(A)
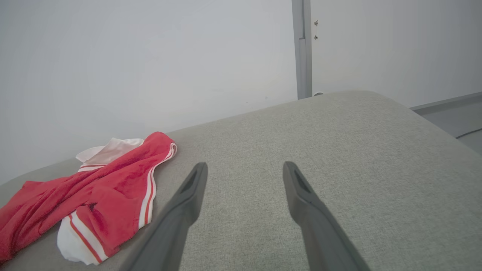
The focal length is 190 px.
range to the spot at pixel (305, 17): 548 millimeters
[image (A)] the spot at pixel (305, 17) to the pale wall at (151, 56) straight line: 464 millimeters
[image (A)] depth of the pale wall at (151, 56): 513 millimeters
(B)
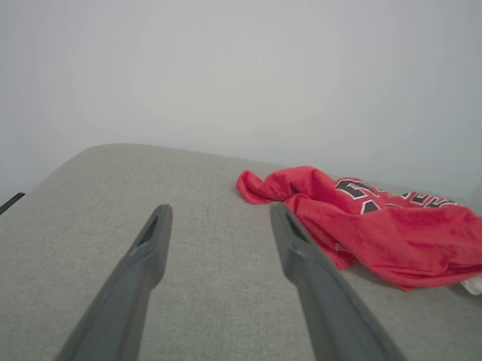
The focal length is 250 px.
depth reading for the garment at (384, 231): 269 millimeters
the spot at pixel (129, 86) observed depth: 540 millimeters
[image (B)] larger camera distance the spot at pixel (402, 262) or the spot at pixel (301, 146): The spot at pixel (301, 146)
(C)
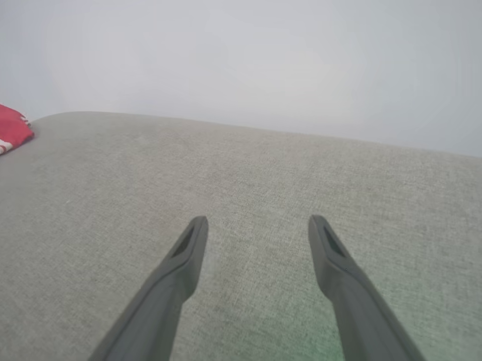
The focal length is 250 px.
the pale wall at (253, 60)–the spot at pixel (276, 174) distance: 263 millimeters
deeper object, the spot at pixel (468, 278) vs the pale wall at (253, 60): The pale wall at (253, 60)
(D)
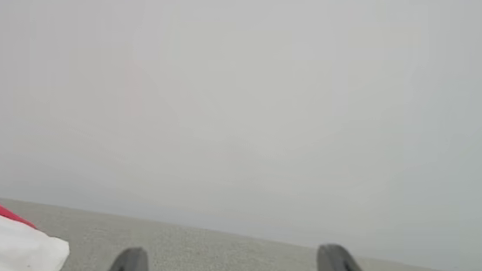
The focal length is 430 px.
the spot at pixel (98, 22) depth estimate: 543 millimeters
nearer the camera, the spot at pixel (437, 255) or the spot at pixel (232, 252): The spot at pixel (232, 252)
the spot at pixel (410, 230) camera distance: 707 millimeters
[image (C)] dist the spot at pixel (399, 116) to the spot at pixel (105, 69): 608 millimeters
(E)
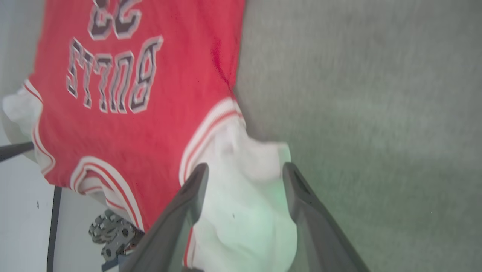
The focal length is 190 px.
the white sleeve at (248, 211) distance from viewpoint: 120 millimeters
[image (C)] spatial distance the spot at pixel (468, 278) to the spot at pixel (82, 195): 304 millimeters
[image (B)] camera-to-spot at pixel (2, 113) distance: 568 millimeters
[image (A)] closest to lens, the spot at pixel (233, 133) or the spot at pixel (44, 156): The spot at pixel (233, 133)
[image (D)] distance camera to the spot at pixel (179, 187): 621 millimeters
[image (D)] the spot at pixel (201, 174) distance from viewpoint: 620 millimeters
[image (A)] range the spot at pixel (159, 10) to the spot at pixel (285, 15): 329 millimeters
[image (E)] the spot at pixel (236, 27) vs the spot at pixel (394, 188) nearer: The spot at pixel (394, 188)
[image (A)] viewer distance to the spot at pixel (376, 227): 186 millimeters
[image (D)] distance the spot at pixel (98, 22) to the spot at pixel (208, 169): 238 millimeters
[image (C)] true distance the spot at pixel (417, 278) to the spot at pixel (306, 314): 66 millimeters
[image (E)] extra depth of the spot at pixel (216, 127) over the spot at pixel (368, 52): 30 millimeters
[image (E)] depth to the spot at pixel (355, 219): 117 millimeters
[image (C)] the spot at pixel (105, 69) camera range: 577 millimeters
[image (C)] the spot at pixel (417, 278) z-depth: 134 millimeters
